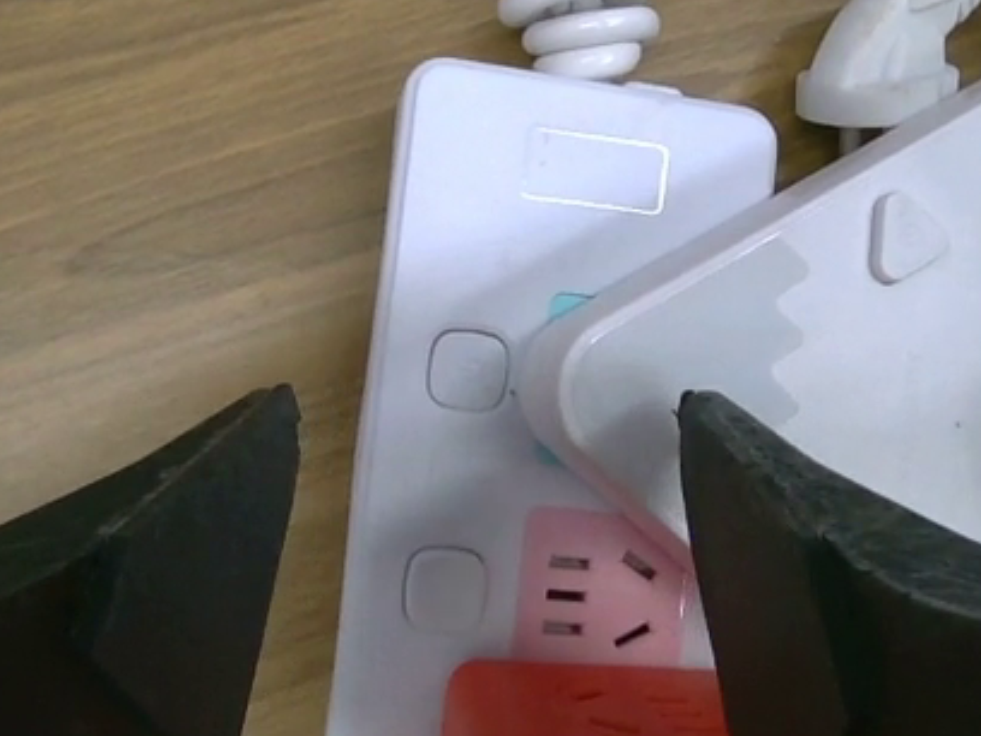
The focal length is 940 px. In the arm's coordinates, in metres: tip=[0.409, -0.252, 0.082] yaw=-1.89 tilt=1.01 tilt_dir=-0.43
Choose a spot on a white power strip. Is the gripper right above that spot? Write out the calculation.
White power strip: pixel (936, 313)
Where the gripper would land: (466, 407)
Error right in the picture: about 0.080 m
Error up in the picture: about 0.016 m
Picture right, in the arm's axes = (cos(yaw), sin(yaw)) = (cos(-1.89), sin(-1.89)) = (-0.314, -0.949)
Picture up, in the arm's axes = (-sin(yaw), cos(yaw)) = (0.949, -0.314)
Move = error right * picture right + error up * picture up = 0.080 * (-0.314, -0.949) + 0.016 * (0.949, -0.314) = (-0.010, -0.081) m
Goal = tip + move = (0.409, -0.252) + (-0.010, -0.081) = (0.399, -0.333) m
Length of the move = sqrt((-0.010)^2 + (-0.081)^2) = 0.082 m
Lined up (within 0.02 m)? 0.082 >= 0.02, so no
